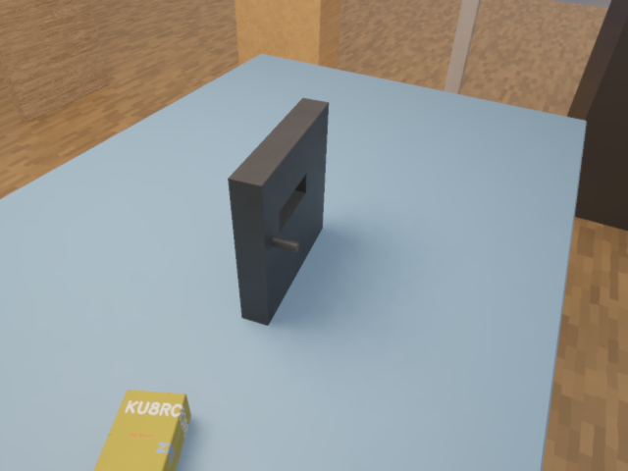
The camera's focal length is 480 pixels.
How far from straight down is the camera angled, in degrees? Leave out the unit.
51
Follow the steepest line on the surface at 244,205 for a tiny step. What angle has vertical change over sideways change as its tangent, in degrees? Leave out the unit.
90
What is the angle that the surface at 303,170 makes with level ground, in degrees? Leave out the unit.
90
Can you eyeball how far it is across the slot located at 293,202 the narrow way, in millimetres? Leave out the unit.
23
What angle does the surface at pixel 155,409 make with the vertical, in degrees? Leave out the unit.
90
